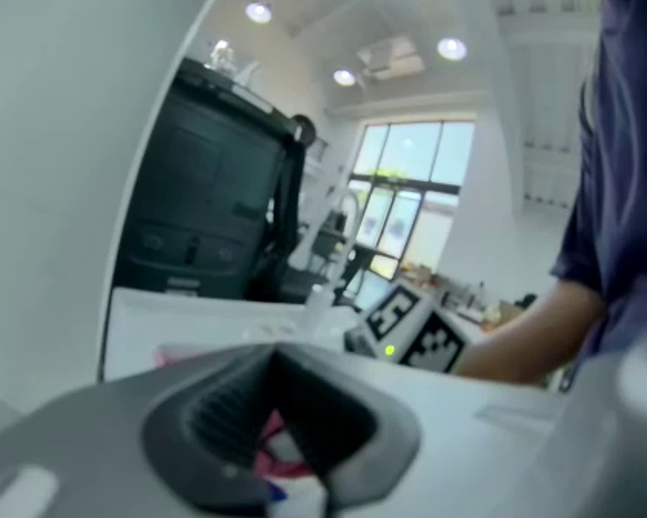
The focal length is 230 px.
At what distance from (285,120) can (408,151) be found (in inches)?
238.95

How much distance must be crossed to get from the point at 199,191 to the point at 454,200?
18.070 ft

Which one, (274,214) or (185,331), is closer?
(185,331)

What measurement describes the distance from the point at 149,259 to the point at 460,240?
503.4 centimetres

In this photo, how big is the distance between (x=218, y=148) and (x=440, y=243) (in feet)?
17.228

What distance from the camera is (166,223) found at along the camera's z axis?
49.7 cm

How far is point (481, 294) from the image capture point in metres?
3.921

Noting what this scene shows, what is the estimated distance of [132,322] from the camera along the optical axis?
0.288m

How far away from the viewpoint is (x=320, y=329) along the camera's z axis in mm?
607

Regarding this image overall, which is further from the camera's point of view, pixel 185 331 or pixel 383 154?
pixel 383 154

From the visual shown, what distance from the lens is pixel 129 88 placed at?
0.211 meters

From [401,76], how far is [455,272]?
4924mm

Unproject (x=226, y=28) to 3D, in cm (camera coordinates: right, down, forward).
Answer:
(-196.7, -537.1, 353.8)

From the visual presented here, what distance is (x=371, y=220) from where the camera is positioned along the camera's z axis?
6.090 metres

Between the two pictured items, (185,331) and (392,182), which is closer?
(185,331)

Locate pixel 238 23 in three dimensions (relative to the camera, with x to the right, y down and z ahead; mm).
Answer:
(-1706, -5589, 3636)

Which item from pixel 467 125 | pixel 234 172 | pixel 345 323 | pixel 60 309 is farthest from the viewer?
pixel 467 125

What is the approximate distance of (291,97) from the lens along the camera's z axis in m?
5.509

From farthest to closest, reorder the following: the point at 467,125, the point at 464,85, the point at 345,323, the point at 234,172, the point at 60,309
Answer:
the point at 467,125 > the point at 464,85 > the point at 345,323 > the point at 234,172 > the point at 60,309

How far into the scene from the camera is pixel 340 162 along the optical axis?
21.819 ft

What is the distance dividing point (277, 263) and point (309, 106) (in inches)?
267.73

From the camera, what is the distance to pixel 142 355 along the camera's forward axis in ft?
0.815

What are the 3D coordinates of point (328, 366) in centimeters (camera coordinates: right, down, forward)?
(0.3, 4.1, 8.7)
